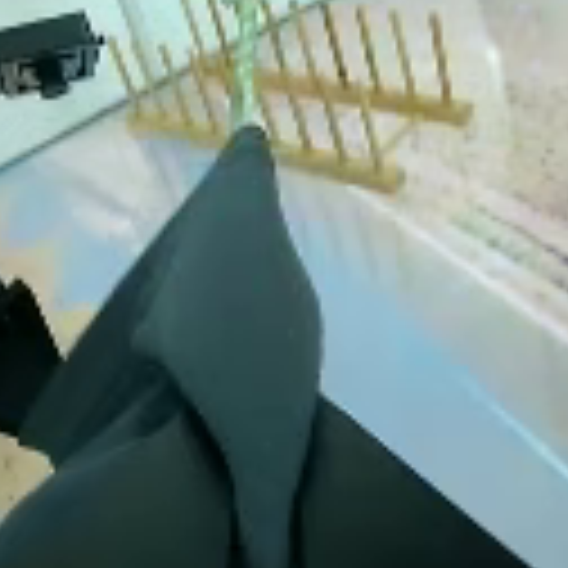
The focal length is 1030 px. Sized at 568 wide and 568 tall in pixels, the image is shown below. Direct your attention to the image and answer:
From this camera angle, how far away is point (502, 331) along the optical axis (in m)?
0.71

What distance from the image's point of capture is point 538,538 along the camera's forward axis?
57.0cm

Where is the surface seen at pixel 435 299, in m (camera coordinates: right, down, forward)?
(0.109, 0.011, 0.751)

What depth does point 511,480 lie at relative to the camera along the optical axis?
1.991ft

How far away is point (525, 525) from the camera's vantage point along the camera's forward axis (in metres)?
0.58

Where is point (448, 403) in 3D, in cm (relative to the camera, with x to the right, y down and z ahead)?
(10.5, 7.7, 66.6)

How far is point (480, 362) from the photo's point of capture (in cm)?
69.0

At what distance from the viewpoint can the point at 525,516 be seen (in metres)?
0.58

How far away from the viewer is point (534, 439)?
0.63 m

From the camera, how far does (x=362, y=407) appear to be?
0.68 metres

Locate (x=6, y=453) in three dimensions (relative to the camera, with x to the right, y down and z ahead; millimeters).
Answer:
(-197, 120, 730)

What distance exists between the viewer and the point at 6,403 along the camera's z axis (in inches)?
19.23
